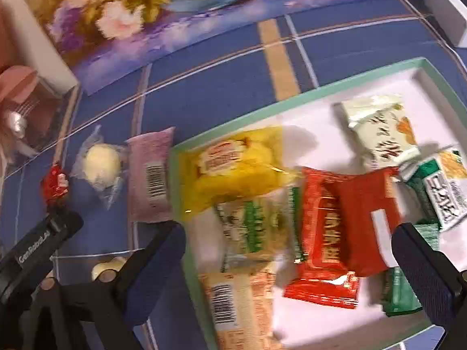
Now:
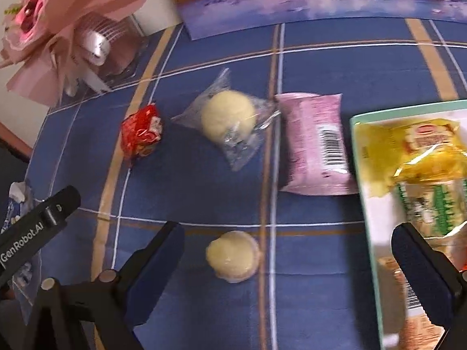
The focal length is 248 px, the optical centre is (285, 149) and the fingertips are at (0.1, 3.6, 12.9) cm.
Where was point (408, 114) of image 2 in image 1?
[224, 132]
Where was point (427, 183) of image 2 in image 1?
[242, 199]
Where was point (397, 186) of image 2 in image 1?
[213, 206]
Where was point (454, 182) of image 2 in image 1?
[275, 193]
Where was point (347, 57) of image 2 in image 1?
[194, 83]
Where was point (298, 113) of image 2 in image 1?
[134, 155]
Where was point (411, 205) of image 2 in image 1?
[224, 223]
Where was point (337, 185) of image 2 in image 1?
[162, 213]
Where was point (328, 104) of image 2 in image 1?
[156, 141]
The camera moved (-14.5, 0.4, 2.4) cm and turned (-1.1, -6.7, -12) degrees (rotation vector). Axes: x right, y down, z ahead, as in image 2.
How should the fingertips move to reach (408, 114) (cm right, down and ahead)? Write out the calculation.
Same point in image 1: (224, 132)
Lens distortion: too large to triangulate
Depth ≈ 21.2 cm
Right of the camera ≈ 11.5 cm
Down from the camera ≈ -3.3 cm
Offset = (right, down, depth) − fingertips = (11.5, -3.3, 21.2) − (0.1, 3.6, 12.9) = (11.4, -6.9, 8.3) cm
Between the fingers? no
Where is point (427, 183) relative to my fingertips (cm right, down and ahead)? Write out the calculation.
Same point in image 1: (242, 199)
Lens distortion: too large to triangulate
Depth ≈ 18.7 cm
Right of the camera ≈ 12.2 cm
Down from the camera ≈ 2.9 cm
Offset = (right, down, depth) − fingertips = (12.2, 2.9, 18.7) − (0.1, 3.6, 12.9) = (12.1, -0.7, 5.8) cm
Between the fingers? no
